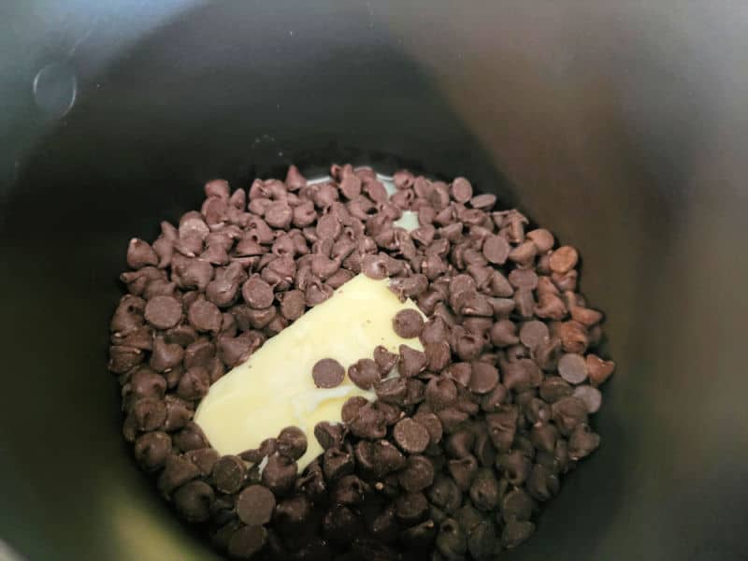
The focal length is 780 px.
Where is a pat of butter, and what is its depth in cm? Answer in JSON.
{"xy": [292, 366], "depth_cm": 22.8}
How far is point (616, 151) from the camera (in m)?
0.23
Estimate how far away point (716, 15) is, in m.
0.20
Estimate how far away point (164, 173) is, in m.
0.25
